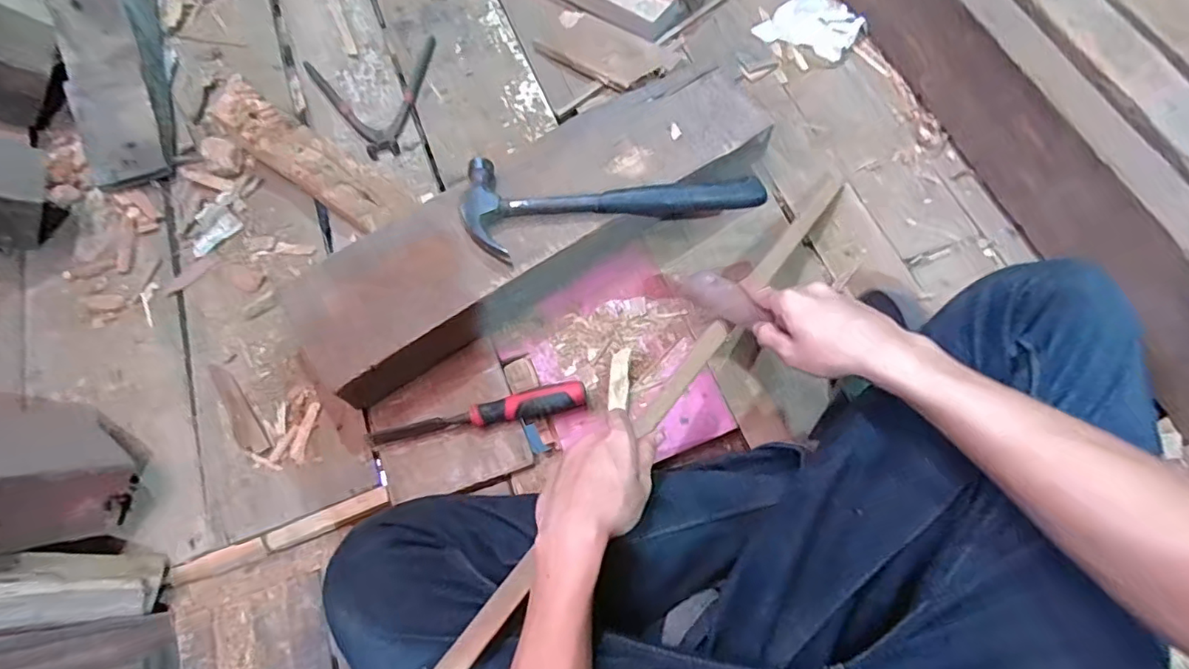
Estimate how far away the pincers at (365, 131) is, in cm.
79.1
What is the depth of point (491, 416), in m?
0.603
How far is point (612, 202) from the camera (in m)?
0.602
